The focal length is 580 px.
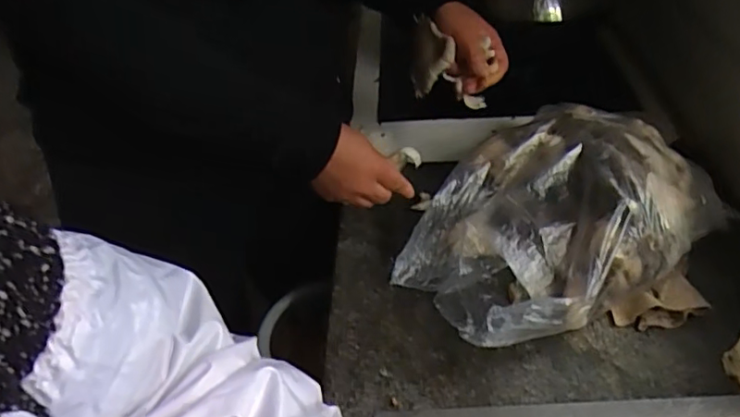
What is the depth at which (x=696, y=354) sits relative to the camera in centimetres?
55.2

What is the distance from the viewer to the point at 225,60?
54.4 centimetres

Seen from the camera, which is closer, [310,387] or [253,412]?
[253,412]

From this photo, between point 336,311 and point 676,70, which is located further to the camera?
point 676,70

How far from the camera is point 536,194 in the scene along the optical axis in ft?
2.018

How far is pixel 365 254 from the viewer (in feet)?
2.282

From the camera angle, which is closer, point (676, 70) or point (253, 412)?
point (253, 412)

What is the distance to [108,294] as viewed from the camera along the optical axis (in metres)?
0.314

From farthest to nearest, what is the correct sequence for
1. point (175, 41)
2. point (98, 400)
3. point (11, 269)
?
1. point (175, 41)
2. point (98, 400)
3. point (11, 269)

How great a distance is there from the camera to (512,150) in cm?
67.9

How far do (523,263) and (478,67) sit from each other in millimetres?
237

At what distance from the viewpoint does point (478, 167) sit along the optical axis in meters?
0.670

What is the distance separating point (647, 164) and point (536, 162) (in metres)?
0.116

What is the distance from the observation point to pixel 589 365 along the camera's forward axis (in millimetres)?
565

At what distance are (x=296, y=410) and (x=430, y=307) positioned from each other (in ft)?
0.999

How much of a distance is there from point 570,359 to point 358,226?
29.8 cm

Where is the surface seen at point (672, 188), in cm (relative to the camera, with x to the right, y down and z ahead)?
(32.4, -2.2, 60.4)

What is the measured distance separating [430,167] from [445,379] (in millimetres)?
328

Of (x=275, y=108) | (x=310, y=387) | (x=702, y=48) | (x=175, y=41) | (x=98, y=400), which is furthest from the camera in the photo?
(x=702, y=48)

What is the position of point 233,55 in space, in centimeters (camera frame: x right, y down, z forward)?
(-12.6, -14.3, 53.8)

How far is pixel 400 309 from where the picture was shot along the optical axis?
63.7 cm

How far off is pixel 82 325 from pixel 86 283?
2.4 centimetres

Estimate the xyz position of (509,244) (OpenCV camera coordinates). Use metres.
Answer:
(0.145, 0.037, 0.594)
